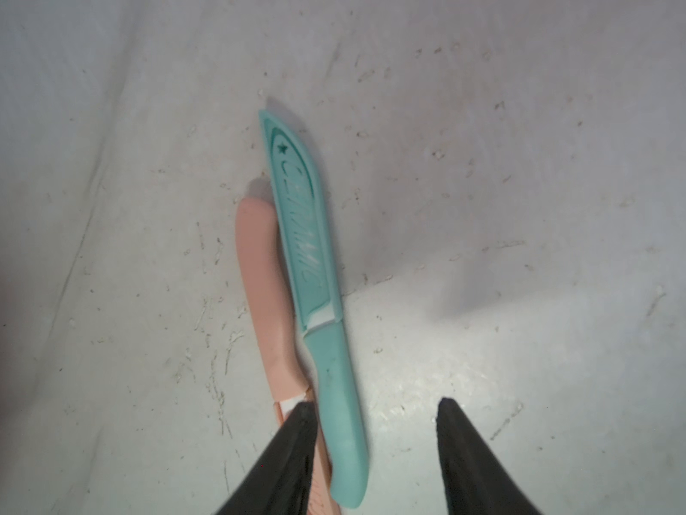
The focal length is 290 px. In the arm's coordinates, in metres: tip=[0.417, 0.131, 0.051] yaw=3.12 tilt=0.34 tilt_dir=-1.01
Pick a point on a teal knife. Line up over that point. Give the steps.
Teal knife: at (296, 181)
Where the gripper would land: (389, 357)
Error right in the picture: about -0.038 m
Error up in the picture: about 0.072 m
Picture right, in the arm's axes = (cos(yaw), sin(yaw)) = (cos(3.12), sin(3.12)) = (-1.000, 0.022)
Picture up, in the arm's axes = (-sin(yaw), cos(yaw)) = (-0.022, -1.000)
Move = error right * picture right + error up * picture up = -0.038 * (-1.000, 0.022) + 0.072 * (-0.022, -1.000) = (0.036, -0.073) m
New position = tip + move = (0.417, 0.131) + (0.036, -0.073) = (0.453, 0.058) m
Distance to move = sqrt(0.036^2 + (-0.073)^2) = 0.081 m
Lined up to begin with (within 0.02 m)? 0.081 >= 0.02, so no
